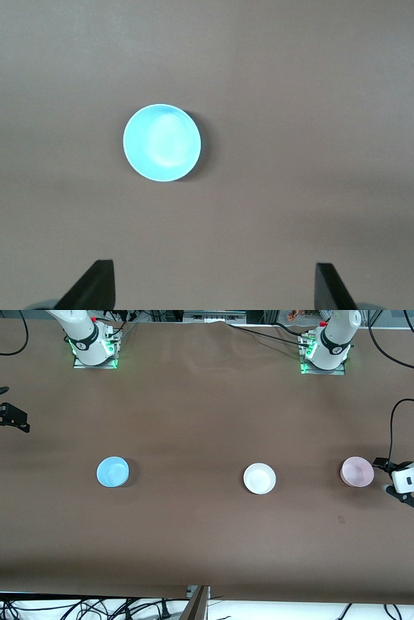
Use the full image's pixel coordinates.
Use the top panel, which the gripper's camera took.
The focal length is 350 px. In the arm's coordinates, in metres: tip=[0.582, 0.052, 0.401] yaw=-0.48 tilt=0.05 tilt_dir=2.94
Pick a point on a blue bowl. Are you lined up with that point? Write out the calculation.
Blue bowl: pixel (161, 143)
Where the gripper would land: (244, 149)
Gap right in the picture ≈ -0.133 m
Gap up in the picture ≈ 0.011 m
Picture right, in the arm's axes = (cos(yaw), sin(yaw)) = (cos(-0.48), sin(-0.48)) = (0.887, -0.462)
Picture up, in the arm's axes = (-sin(yaw), cos(yaw)) = (0.462, 0.887)
Move = gap right * picture right + gap up * picture up = -0.133 * (0.887, -0.462) + 0.011 * (0.462, 0.887) = (-0.113, 0.071) m
Target = tip + move = (0.582, 0.052) + (-0.113, 0.071) = (0.469, 0.123) m
Distance to move = sqrt((-0.113)^2 + 0.071^2) = 0.133 m
Lined up (within 0.02 m)? 0.133 >= 0.02, so no
